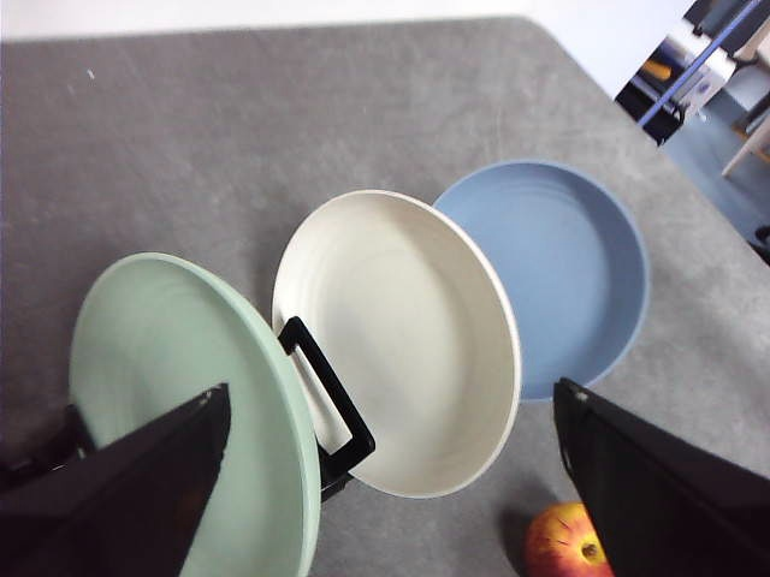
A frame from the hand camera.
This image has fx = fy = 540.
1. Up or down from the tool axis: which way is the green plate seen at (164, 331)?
Down
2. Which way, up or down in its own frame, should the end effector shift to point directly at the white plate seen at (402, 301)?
Down
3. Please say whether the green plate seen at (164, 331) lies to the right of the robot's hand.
No
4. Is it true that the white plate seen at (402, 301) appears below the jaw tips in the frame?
No
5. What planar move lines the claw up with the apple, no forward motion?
Right: 11.9 centimeters / down: 23.5 centimeters
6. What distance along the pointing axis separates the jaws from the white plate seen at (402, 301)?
22.4 centimeters
